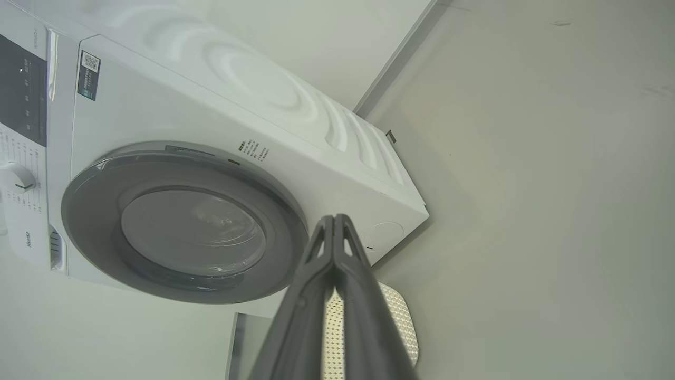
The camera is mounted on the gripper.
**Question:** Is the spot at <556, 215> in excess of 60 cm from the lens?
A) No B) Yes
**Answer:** A

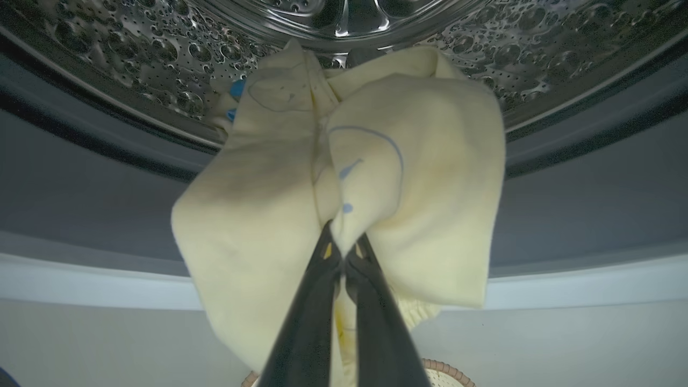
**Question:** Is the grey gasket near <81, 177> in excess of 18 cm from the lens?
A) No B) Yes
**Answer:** A

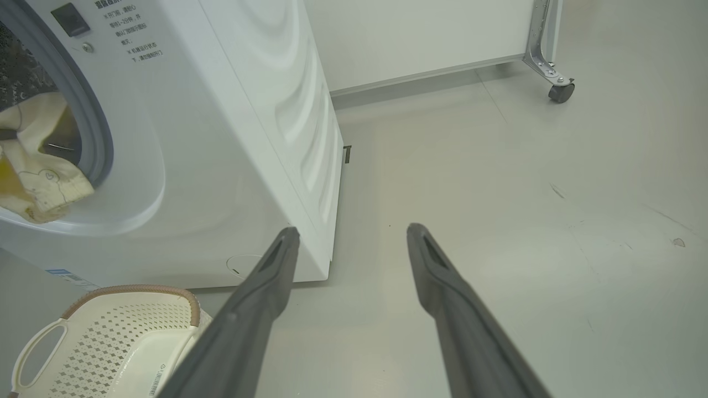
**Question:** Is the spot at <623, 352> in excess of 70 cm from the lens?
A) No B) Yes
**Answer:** A

